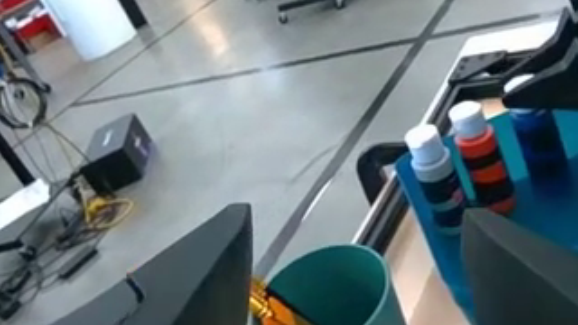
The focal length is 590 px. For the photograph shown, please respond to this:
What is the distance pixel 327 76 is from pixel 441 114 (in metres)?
2.614

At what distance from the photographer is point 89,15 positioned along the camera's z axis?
18.914 feet

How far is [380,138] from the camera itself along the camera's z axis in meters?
2.462

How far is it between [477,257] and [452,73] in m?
0.660

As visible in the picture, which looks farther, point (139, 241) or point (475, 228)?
point (139, 241)

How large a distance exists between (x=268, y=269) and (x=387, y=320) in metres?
1.755

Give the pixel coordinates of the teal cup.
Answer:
(345, 322)

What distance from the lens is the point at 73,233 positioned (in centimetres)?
295.4

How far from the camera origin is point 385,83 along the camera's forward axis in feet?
9.411

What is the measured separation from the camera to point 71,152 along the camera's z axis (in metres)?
3.776

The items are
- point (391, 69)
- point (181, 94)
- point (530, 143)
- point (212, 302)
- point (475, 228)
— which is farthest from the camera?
point (181, 94)

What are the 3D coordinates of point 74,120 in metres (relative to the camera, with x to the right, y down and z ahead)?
(-1.662, -0.336, 4.586)

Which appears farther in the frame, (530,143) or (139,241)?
(139,241)

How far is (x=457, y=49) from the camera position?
2832mm

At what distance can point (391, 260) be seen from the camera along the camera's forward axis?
20.54 inches

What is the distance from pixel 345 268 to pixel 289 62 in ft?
11.163

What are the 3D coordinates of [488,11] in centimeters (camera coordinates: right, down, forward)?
(106.1, -80.1, 303.0)

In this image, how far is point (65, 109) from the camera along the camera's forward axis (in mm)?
5044
